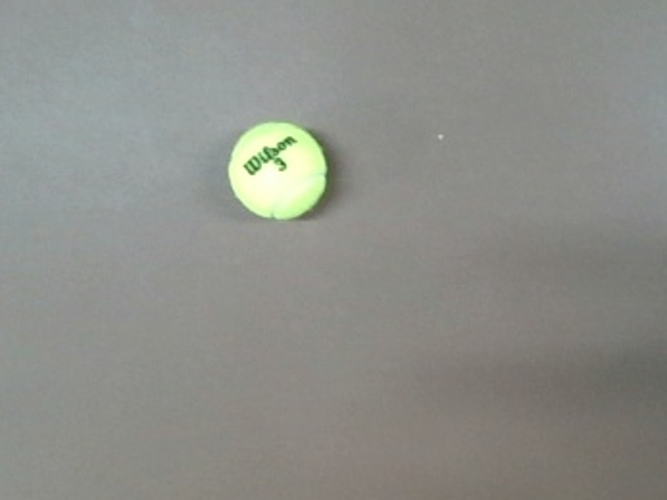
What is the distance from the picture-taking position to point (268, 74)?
576 millimetres

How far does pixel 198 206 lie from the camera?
0.589 meters

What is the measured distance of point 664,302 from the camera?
1.872 ft

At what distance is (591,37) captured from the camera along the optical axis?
55.7 centimetres

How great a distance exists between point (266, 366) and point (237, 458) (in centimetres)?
8.3

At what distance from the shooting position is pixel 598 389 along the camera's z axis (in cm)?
58.0

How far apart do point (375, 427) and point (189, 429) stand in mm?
153

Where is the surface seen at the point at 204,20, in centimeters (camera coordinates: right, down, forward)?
(-9.3, -16.6, 57.6)

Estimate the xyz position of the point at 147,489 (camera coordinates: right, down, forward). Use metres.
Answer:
(-0.156, 0.200, 0.614)

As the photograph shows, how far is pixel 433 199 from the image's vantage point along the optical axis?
57.6 cm

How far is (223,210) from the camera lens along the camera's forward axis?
0.588 m

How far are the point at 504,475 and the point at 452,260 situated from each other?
184mm

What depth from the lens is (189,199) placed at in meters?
0.589

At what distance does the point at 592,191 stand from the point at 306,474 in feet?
1.054

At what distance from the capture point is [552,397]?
0.583 metres

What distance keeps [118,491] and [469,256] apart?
0.349 meters

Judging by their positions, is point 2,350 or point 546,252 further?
point 2,350

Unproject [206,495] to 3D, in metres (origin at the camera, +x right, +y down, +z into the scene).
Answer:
(-0.106, 0.205, 0.610)

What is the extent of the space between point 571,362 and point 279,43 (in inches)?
13.08

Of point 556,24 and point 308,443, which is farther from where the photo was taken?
point 308,443

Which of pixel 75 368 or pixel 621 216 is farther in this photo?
pixel 75 368
